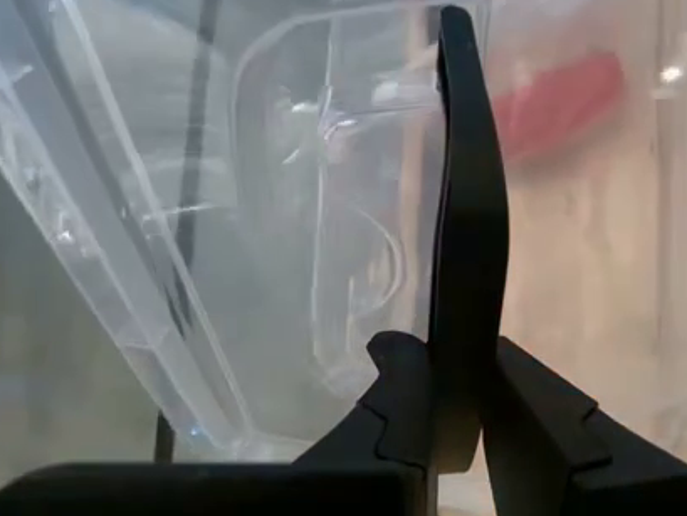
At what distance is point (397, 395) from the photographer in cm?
7.7

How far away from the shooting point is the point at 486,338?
8.8 cm

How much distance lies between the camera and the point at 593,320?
338mm

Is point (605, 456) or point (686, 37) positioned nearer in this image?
point (605, 456)

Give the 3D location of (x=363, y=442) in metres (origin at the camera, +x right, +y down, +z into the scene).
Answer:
(0.003, 0.022, 0.064)

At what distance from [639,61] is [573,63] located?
0.141ft

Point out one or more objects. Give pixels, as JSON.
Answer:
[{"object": "lid", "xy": [113, 184]}]

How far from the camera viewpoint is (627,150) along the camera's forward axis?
0.341m

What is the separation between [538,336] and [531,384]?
298 mm

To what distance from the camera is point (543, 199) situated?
36.5 cm

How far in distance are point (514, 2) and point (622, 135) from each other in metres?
0.133

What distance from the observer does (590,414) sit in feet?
0.221

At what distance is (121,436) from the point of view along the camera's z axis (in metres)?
1.719

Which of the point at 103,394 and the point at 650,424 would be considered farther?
the point at 103,394

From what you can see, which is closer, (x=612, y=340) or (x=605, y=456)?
(x=605, y=456)

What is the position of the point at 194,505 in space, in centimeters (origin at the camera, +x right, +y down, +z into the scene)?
(-1.0, 1.6, 3.6)

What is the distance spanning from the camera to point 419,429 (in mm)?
67

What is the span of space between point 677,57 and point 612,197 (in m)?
0.099
